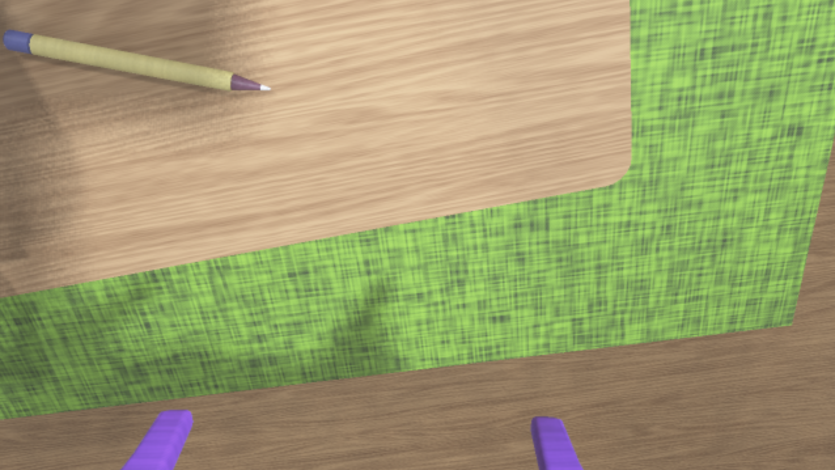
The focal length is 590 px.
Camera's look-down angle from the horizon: 62 deg
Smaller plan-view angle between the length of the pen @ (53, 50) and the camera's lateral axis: 12 deg
